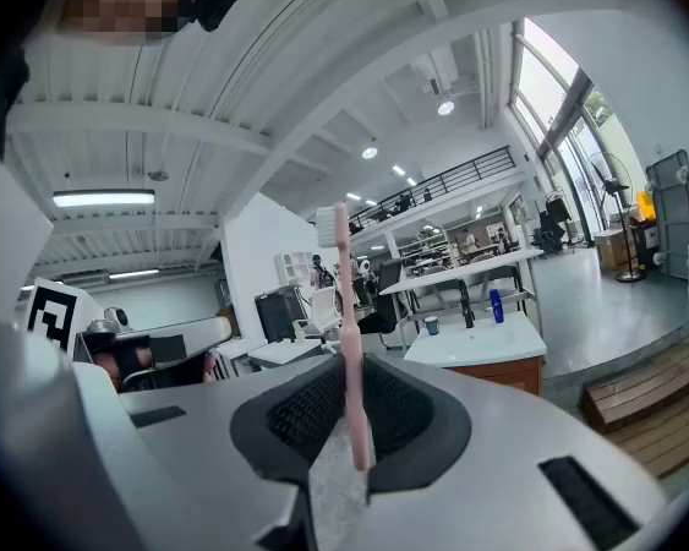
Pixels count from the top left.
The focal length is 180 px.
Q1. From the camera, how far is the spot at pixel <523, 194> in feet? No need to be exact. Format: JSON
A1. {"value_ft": 13}

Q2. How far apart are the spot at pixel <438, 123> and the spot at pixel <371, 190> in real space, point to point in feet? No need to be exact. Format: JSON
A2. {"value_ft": 12}

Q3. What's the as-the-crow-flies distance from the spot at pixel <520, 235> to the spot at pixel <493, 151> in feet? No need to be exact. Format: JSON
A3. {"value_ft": 10}

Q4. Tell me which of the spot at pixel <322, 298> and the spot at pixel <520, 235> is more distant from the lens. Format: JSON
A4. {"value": "spot at pixel <520, 235>"}

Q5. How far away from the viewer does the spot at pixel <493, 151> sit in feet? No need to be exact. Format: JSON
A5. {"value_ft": 13}

